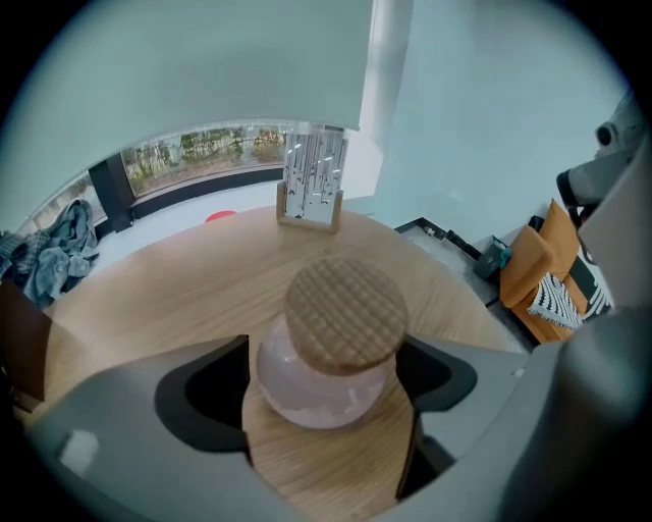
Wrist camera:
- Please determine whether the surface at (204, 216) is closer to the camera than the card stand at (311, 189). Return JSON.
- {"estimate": false}
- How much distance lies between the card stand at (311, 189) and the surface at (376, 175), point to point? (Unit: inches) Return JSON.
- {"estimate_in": 19.4}
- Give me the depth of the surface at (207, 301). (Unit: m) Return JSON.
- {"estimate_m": 0.136}
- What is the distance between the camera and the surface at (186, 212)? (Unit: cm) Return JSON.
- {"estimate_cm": 38.5}
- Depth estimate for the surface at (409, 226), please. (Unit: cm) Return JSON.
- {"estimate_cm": 125.9}
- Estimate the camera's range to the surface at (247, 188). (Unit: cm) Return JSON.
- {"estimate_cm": 54.0}
